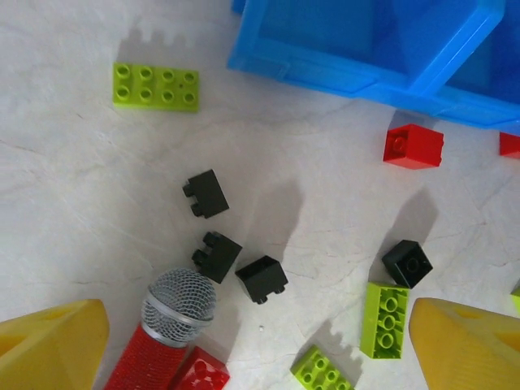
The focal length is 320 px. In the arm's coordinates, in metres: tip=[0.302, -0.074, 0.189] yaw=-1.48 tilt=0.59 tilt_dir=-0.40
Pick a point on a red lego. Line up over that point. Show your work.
Red lego: pixel (414, 146)
Spot straight below the gripper: (195, 256)
Offset right in the picture ≈ 0.191 m
Offset up in the picture ≈ 0.089 m
Picture right, in the arm's axes = (cos(yaw), sin(yaw)) = (cos(-1.48), sin(-1.48)) = (0.091, -0.996)
Picture up, in the arm's axes = (-sin(yaw), cos(yaw)) = (0.996, 0.091)
Move = offset right × picture right + offset up × picture up = 0.191 × (0.091, -0.996) + 0.089 × (0.996, 0.091) = (0.106, -0.182) m
Goal = tip + move = (0.302, -0.074) + (0.106, -0.182) = (0.408, -0.256) m
Length of the move = √(0.106² + (-0.182)²) = 0.211 m
Lined up before moving (within 0.02 m)? 0.211 ≥ 0.02, so no
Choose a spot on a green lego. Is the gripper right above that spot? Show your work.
Green lego: pixel (314, 371)
Spot straight below the gripper: (195, 256)
Offset right in the picture ≈ 0.103 m
Offset up in the picture ≈ -0.105 m
Picture right, in the arm's axes = (cos(yaw), sin(yaw)) = (cos(-1.48), sin(-1.48)) = (0.091, -0.996)
Picture up, in the arm's axes = (-sin(yaw), cos(yaw)) = (0.996, 0.091)
Move = offset right × picture right + offset up × picture up = 0.103 × (0.091, -0.996) + (-0.105) × (0.996, 0.091) = (-0.095, -0.112) m
Goal = tip + move = (0.302, -0.074) + (-0.095, -0.112) = (0.207, -0.186) m
Length of the move = √((-0.095)² + (-0.112)²) = 0.147 m
Lined up (within 0.02 m)? 0.147 ≥ 0.02, so no
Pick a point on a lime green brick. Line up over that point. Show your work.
Lime green brick: pixel (141, 85)
Spot straight below the gripper: (195, 256)
Offset right in the picture ≈ -0.040 m
Offset up in the picture ≈ 0.128 m
Picture right, in the arm's axes = (cos(yaw), sin(yaw)) = (cos(-1.48), sin(-1.48)) = (0.091, -0.996)
Picture up, in the arm's axes = (-sin(yaw), cos(yaw)) = (0.996, 0.091)
Move = offset right × picture right + offset up × picture up = -0.040 × (0.091, -0.996) + 0.128 × (0.996, 0.091) = (0.124, 0.051) m
Goal = tip + move = (0.302, -0.074) + (0.124, 0.051) = (0.426, -0.023) m
Length of the move = √(0.124² + 0.051²) = 0.134 m
Lined up before moving (within 0.02 m)? 0.134 ≥ 0.02, so no
